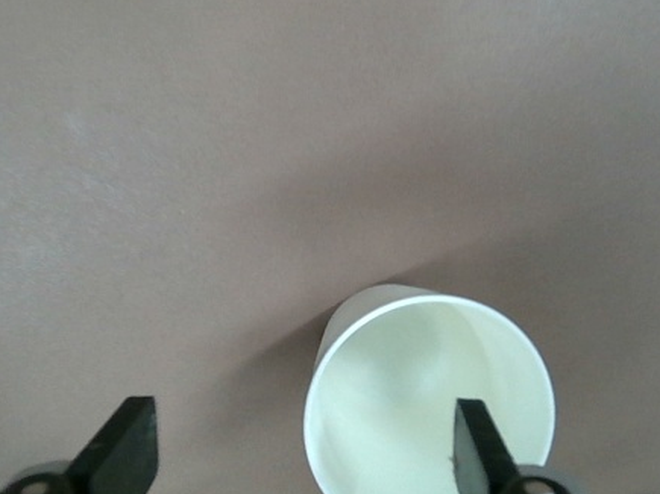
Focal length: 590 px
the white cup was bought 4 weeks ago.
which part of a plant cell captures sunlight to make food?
the chloroplast
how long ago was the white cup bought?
4 weeks ago
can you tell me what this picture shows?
a white cup seen from above on a plain brownish-grey surface, with two dark gripper fingers at the bottom edge.
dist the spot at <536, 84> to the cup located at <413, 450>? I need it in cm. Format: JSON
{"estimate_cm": 16.3}
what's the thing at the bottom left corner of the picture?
a black gripper finger
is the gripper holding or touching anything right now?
one finger reaches over the opening of a white cup, but it's not clear that it's gripping it.
